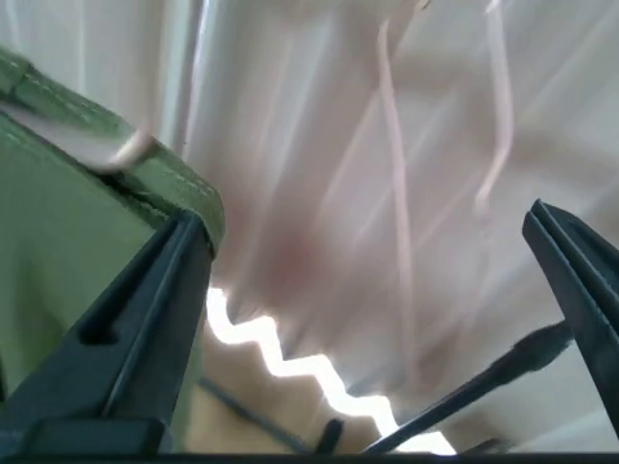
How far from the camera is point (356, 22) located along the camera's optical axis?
0.474m

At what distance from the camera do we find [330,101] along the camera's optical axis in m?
0.556

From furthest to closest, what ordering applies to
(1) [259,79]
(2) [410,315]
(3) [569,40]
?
(2) [410,315], (1) [259,79], (3) [569,40]

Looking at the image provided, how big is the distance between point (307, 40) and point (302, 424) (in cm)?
85.8

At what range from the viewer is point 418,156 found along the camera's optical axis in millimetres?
566

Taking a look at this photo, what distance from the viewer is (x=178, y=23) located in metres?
0.571

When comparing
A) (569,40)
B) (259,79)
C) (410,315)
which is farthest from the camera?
(410,315)

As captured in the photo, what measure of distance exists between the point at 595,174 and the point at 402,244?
0.297 m

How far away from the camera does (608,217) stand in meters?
0.526

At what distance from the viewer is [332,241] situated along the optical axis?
0.751 m

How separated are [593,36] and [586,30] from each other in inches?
0.42

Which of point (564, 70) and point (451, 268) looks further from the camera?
point (451, 268)

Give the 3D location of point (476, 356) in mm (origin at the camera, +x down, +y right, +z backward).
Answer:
(256, 344, -826)

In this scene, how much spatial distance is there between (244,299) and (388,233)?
460 mm

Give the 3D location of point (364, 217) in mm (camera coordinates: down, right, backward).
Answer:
(-24, 92, -680)

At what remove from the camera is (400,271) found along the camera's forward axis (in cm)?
73.3

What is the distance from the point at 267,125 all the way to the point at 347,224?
0.210 meters

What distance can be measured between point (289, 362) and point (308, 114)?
0.695m

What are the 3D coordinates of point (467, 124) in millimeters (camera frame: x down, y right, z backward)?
(-136, 200, -509)

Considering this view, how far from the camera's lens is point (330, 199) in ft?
2.232

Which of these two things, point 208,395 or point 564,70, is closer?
point 564,70

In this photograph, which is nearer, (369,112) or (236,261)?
(369,112)

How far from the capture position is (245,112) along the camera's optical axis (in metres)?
0.630
